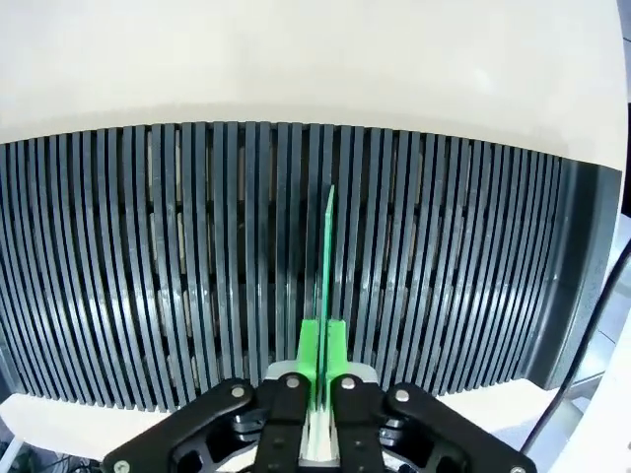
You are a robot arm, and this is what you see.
Given pixel [180, 454] and pixel [515, 374], the farther one from the lens is pixel [515, 374].
The z-distance from the camera to pixel [335, 96] is 7 inches.
From pixel [180, 454] to pixel [515, 374] it is 10 inches.
Measured from the camera, pixel [234, 198] is 7 inches away.
Measured from the camera, pixel [381, 365] is 8 inches away.
Pixel [491, 211] is at a depth of 8 inches.
